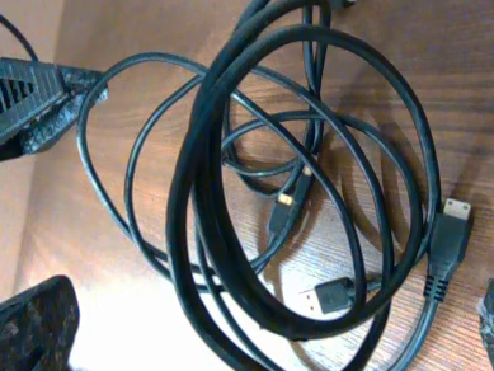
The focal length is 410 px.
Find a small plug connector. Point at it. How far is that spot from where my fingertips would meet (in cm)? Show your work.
Where the fingertips would meet: pixel (279, 307), depth ~ 9.5 cm
Small plug connector: pixel (453, 221), depth ~ 17.8 cm
Forward = object depth - fingertip depth = 17.8 - 9.5 = 8.3 cm
Right of the fingertips ~ 7.6 cm
Down from the fingertips ~ -0.6 cm
Total distance = sqrt(forward**2 + right**2 + down**2) = sqrt(8.3**2 + 7.6**2 + (-0.6)**2) = 11.3 cm
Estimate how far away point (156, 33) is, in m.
0.479
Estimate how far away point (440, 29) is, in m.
0.205
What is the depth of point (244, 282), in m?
0.114
